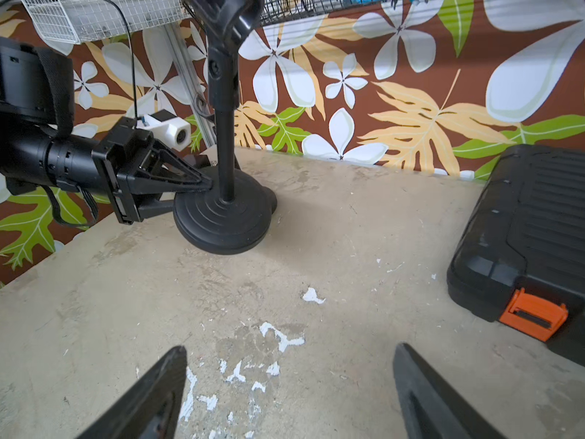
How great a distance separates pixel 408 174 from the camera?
505mm

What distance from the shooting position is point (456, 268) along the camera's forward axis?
0.273 metres

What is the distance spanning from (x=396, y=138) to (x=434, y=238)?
0.792ft

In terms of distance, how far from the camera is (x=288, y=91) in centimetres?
60.3

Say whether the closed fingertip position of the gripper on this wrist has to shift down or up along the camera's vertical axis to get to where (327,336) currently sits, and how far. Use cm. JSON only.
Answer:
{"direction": "down", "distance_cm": 8.1}

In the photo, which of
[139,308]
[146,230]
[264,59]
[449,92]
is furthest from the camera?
[264,59]

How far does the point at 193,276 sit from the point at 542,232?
1.498 ft

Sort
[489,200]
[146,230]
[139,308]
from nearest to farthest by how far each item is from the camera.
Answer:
[489,200]
[139,308]
[146,230]

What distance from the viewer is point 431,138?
0.491 m

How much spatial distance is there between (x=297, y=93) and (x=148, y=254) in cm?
46.7

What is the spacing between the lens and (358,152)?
596 millimetres

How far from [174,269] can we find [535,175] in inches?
21.54

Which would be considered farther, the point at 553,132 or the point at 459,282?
the point at 553,132

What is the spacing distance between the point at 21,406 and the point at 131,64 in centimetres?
67.0

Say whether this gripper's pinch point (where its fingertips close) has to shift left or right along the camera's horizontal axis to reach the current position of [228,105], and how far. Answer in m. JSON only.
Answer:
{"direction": "left", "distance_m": 0.050}

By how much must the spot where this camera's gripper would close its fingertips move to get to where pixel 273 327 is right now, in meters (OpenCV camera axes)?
(-0.024, 0.080, 0.225)

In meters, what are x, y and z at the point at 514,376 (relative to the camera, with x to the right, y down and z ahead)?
(0.213, 0.141, 0.241)

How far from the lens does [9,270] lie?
1.688 feet

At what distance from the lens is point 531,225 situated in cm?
26.9

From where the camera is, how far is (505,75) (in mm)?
384

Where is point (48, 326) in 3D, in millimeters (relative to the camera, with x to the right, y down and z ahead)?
(-391, 160, 385)

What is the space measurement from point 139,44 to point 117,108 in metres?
0.163

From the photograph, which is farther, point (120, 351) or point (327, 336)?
point (120, 351)

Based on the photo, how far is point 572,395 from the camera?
0.738ft

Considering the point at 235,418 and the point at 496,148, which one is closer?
the point at 235,418

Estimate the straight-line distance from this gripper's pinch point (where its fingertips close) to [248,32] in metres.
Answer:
0.178

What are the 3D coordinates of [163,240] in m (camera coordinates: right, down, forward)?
(-0.262, 0.039, 0.493)
